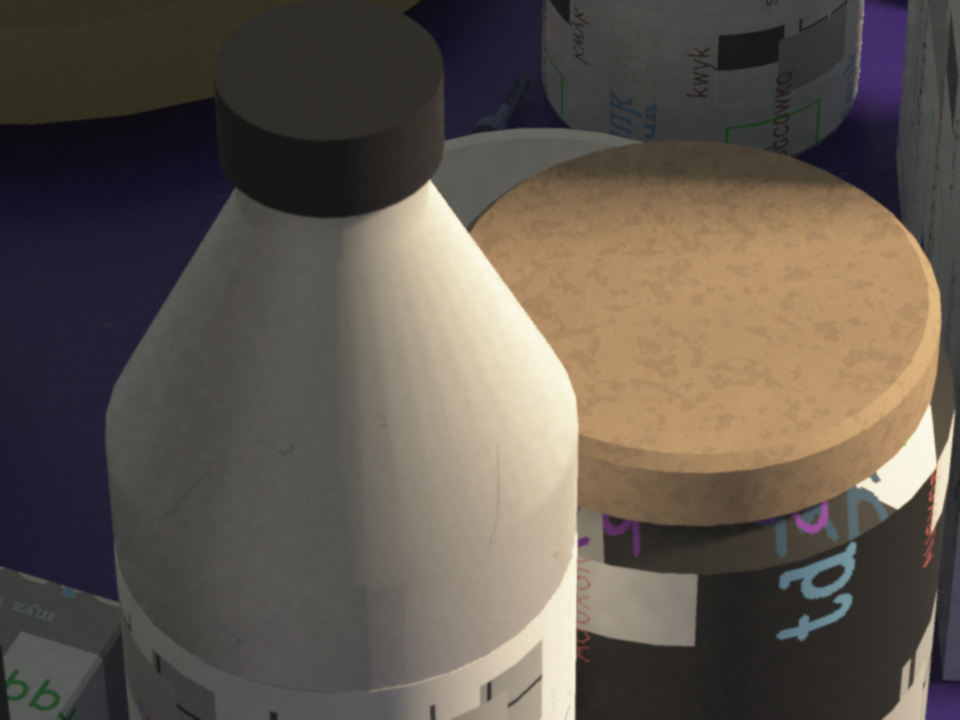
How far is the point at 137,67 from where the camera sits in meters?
0.85

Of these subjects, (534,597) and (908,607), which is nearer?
(534,597)

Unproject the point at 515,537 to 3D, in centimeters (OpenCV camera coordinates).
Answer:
(0.5, 2.4, 56.6)

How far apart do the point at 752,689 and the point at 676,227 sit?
2.92 inches

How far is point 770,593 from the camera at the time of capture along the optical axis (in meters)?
0.63

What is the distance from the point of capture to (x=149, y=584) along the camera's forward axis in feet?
1.89

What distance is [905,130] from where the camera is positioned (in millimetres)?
828

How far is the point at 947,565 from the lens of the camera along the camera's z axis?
73.3 centimetres

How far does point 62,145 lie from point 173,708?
0.29 meters

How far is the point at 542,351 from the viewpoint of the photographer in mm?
578

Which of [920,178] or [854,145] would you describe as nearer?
[920,178]

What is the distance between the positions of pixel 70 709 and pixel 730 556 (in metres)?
0.13

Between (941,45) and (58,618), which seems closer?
(58,618)

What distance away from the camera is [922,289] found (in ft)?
2.12

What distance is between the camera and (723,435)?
0.62m

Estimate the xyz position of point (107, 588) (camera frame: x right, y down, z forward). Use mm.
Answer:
(-68, 42, 760)

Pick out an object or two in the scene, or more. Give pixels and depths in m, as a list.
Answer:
- jar (739,430): 0.623 m

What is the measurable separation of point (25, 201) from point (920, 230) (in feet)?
0.60
